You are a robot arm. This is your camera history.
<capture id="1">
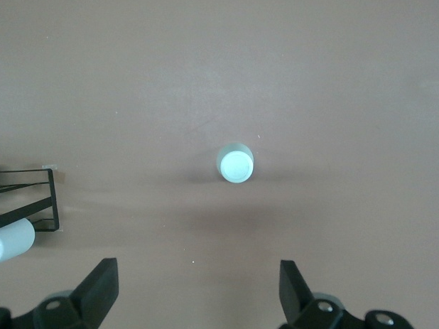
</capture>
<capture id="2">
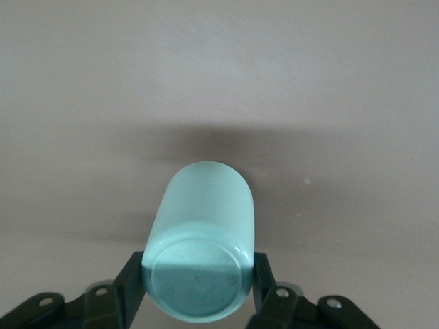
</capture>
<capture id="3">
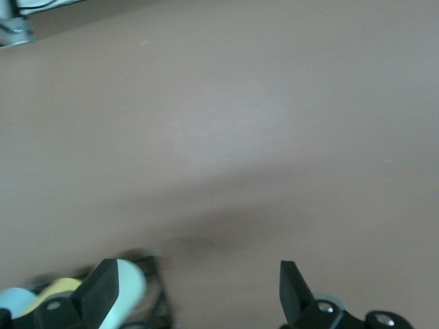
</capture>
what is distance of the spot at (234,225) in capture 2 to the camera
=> About 13.8 centimeters.
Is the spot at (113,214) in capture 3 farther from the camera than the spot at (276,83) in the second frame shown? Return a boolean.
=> True
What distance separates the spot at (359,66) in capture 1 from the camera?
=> About 52.5 centimeters.
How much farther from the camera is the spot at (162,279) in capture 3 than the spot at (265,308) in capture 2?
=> 37.0 centimeters.
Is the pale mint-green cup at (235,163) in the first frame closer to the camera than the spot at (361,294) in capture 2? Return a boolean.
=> False
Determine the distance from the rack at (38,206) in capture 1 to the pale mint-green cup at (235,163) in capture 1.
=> About 37.8 centimeters.
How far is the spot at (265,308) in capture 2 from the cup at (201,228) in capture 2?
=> About 4.3 centimeters.
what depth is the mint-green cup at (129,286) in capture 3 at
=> About 37.0 centimeters.
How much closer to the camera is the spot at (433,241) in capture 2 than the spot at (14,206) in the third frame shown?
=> 22.7 centimeters.
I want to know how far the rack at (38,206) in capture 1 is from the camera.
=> About 51.2 centimeters.
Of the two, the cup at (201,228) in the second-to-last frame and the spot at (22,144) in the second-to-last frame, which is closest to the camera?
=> The cup at (201,228) in the second-to-last frame.
